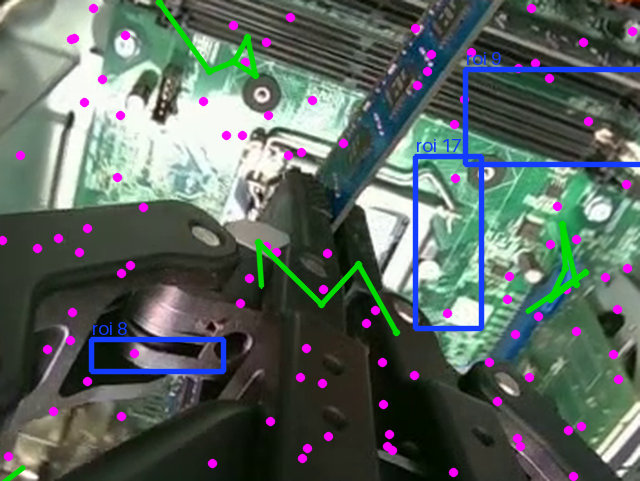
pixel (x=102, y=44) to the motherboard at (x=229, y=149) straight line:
5.2 cm
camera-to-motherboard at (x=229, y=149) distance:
23.3 cm
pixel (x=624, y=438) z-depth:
19.4 cm
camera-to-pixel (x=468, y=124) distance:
22.4 cm
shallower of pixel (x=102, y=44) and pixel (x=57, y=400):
pixel (x=57, y=400)
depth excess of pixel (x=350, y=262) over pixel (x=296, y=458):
6.8 cm
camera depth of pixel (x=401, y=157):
23.3 cm
